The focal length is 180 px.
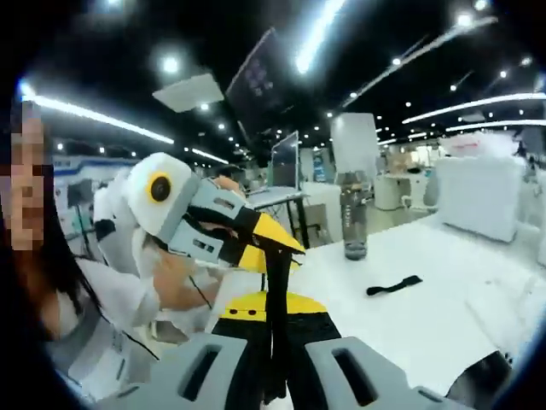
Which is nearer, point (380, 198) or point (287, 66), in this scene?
point (287, 66)

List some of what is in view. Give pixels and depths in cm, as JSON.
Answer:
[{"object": "Velcro strap", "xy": [411, 280], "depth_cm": 30.8}]

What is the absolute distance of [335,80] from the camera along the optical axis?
3.05 metres

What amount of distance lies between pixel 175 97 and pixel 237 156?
3441 millimetres

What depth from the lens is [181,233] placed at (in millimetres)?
161

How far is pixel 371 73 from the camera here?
2.62 meters

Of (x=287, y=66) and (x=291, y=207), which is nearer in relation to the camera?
(x=287, y=66)

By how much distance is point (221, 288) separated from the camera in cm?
43.6

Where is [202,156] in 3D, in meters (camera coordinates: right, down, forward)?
(-2.638, -1.610, 5.380)

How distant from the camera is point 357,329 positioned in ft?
0.77

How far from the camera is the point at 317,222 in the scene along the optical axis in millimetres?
2209

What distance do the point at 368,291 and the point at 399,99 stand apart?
5.27 metres

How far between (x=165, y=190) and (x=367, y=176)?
4873 mm

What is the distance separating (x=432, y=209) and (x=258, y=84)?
5.893ft

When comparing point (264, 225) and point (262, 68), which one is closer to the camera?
point (264, 225)

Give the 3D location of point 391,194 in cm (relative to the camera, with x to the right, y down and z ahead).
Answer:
(226.9, -23.5, 328.5)

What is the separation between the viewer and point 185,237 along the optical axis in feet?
0.52

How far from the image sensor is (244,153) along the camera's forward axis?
5.46m
